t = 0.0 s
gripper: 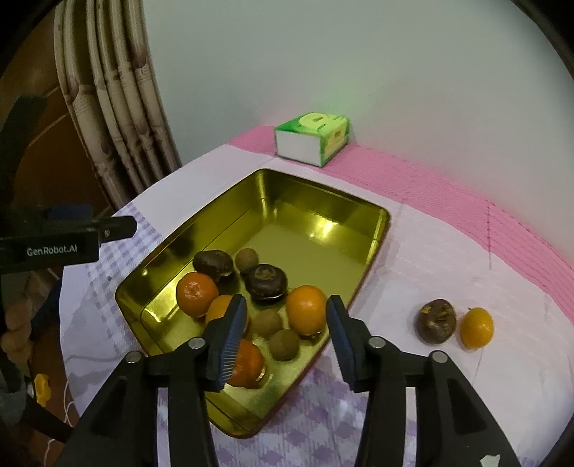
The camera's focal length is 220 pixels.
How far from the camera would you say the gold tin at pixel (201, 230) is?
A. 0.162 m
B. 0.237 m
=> B. 0.237 m
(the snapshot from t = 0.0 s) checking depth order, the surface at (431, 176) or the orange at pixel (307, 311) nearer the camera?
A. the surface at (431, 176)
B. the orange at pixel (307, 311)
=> B. the orange at pixel (307, 311)
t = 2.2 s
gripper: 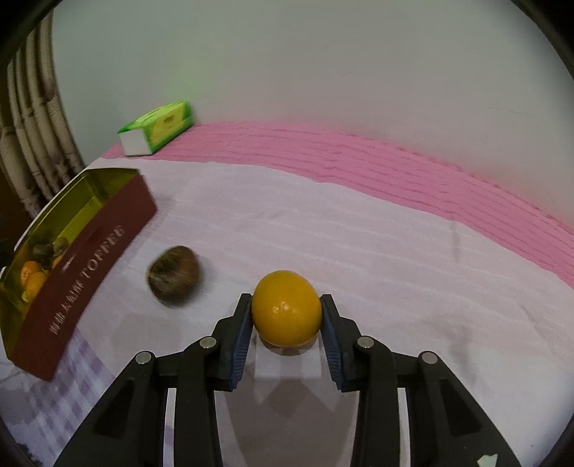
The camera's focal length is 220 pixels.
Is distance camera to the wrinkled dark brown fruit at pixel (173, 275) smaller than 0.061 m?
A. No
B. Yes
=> A. No
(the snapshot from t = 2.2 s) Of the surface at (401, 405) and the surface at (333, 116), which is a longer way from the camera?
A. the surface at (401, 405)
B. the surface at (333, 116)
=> B. the surface at (333, 116)
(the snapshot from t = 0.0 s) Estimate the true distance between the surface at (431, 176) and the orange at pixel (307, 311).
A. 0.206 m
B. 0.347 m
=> B. 0.347 m
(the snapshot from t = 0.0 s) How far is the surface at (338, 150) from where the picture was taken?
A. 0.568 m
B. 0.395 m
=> B. 0.395 m
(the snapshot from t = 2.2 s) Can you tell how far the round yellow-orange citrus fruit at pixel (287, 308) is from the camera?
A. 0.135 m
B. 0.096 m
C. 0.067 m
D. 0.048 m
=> B. 0.096 m
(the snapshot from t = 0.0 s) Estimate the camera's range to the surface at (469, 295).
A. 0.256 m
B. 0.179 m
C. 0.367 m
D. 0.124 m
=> B. 0.179 m
